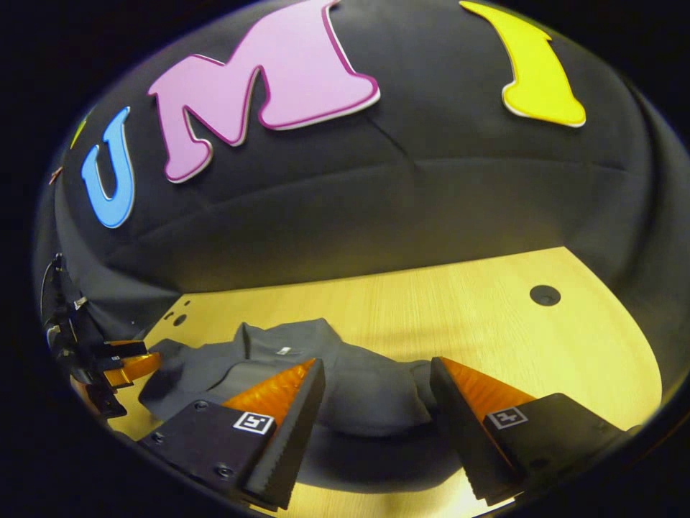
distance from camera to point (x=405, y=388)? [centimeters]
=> 20.1 cm
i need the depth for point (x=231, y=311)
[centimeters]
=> 48.5 cm
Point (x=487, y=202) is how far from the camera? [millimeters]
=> 291 mm
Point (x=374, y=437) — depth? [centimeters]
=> 15.9 cm
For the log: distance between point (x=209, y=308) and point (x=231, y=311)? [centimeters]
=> 10.1 cm
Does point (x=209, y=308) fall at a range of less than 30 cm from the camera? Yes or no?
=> No
